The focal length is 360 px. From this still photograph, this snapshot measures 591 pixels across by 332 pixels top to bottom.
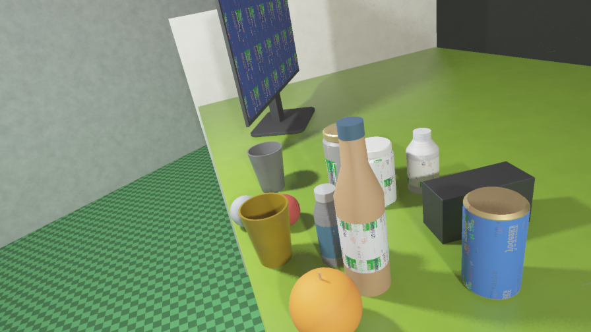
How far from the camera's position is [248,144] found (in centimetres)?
104.4

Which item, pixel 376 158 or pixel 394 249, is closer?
pixel 394 249

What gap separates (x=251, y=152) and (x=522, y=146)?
1.838ft

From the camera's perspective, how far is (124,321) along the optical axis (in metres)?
1.81

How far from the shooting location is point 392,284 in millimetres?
484

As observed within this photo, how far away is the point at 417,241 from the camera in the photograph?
21.66 inches

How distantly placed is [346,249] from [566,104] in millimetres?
801

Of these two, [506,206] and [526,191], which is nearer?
[506,206]

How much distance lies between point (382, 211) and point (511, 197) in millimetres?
140

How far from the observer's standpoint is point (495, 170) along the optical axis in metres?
0.55

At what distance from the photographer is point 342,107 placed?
3.946 feet

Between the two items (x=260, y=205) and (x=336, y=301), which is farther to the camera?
(x=260, y=205)

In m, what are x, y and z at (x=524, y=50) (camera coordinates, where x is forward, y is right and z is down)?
(2.292, 1.436, -0.727)

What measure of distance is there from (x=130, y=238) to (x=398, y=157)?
2.23 metres

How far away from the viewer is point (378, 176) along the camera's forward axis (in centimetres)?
60.9

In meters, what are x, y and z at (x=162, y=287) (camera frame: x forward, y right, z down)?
(1.991, -0.725, 0.664)

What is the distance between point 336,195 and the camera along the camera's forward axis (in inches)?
17.00

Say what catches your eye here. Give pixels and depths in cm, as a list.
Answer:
- bottle [361,213]: 41.5 cm
- cup [268,165]: 72.6 cm
